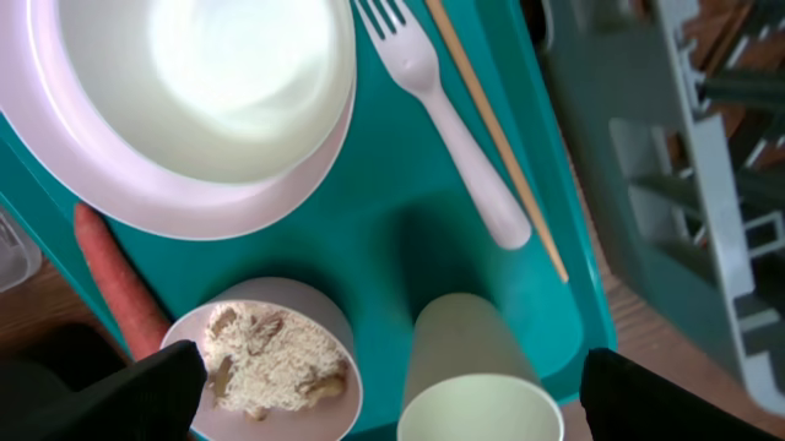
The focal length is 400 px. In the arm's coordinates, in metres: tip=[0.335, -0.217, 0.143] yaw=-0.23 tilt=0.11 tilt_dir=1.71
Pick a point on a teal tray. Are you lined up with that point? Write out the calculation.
Teal tray: at (383, 240)
Spot straight below the gripper: (402, 193)
Error right in the image ≈ -0.011 m
Error up in the image ≈ -0.030 m
Image right, in the arm's axes = (cos(yaw), sin(yaw)) = (cos(-0.23), sin(-0.23)) = (0.974, -0.228)
Image up, in the arm's axes = (-sin(yaw), cos(yaw)) = (0.228, 0.974)
Move = error right × image right + error up × image up = -0.011 × (0.974, -0.228) + (-0.030) × (0.228, 0.974) = (-0.018, -0.027) m
Target = tip + move = (0.335, -0.217) + (-0.018, -0.027) = (0.317, -0.244) m
Length of the move = √((-0.018)² + (-0.027)²) = 0.032 m
Lined up (within 0.02 m)? 0.032 ≥ 0.02, so no
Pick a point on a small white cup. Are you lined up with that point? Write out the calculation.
Small white cup: at (486, 374)
Spot straight below the gripper: (402, 193)
Error right in the image ≈ 0.039 m
Error up in the image ≈ -0.057 m
Image right, in the arm's axes = (cos(yaw), sin(yaw)) = (cos(-0.23), sin(-0.23)) = (0.974, -0.228)
Image up, in the arm's axes = (-sin(yaw), cos(yaw)) = (0.228, 0.974)
Move = error right × image right + error up × image up = 0.039 × (0.974, -0.228) + (-0.057) × (0.228, 0.974) = (0.025, -0.064) m
Target = tip + move = (0.335, -0.217) + (0.025, -0.064) = (0.360, -0.281) m
Length of the move = √(0.025² + (-0.064)²) = 0.069 m
Lined up (within 0.02 m)? 0.069 ≥ 0.02, so no
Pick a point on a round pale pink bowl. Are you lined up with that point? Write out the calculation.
Round pale pink bowl: at (323, 423)
Spot straight below the gripper: (402, 193)
Error right in the image ≈ -0.047 m
Error up in the image ≈ -0.147 m
Image right, in the arm's axes = (cos(yaw), sin(yaw)) = (cos(-0.23), sin(-0.23)) = (0.974, -0.228)
Image up, in the arm's axes = (-sin(yaw), cos(yaw)) = (0.228, 0.974)
Move = error right × image right + error up × image up = -0.047 × (0.974, -0.228) + (-0.147) × (0.228, 0.974) = (-0.079, -0.132) m
Target = tip + move = (0.335, -0.217) + (-0.079, -0.132) = (0.256, -0.349) m
Length of the move = √((-0.079)² + (-0.132)²) = 0.154 m
Lined up (within 0.02 m)? 0.154 ≥ 0.02, so no
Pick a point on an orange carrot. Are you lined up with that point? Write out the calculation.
Orange carrot: at (142, 322)
Spot straight below the gripper: (402, 193)
Error right in the image ≈ -0.161 m
Error up in the image ≈ -0.083 m
Image right, in the arm's axes = (cos(yaw), sin(yaw)) = (cos(-0.23), sin(-0.23)) = (0.974, -0.228)
Image up, in the arm's axes = (-sin(yaw), cos(yaw)) = (0.228, 0.974)
Move = error right × image right + error up × image up = -0.161 × (0.974, -0.228) + (-0.083) × (0.228, 0.974) = (-0.176, -0.044) m
Target = tip + move = (0.335, -0.217) + (-0.176, -0.044) = (0.159, -0.261) m
Length of the move = √((-0.176)² + (-0.044)²) = 0.181 m
Lined up (within 0.02 m)? 0.181 ≥ 0.02, so no
